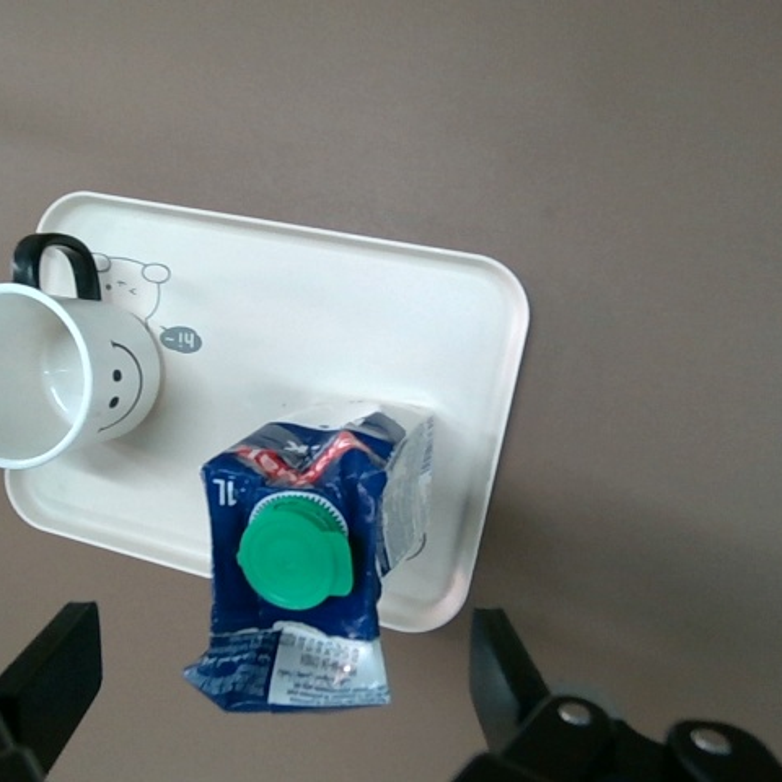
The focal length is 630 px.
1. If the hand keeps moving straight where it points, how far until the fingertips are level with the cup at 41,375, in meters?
roughly 0.247 m
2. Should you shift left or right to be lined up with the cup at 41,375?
left
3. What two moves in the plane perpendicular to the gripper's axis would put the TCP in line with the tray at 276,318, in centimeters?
2.1 cm left, then 7.9 cm up
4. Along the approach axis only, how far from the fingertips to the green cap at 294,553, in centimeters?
roughly 1.9 cm
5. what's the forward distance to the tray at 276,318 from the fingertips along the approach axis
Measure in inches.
roughly 9.0 in
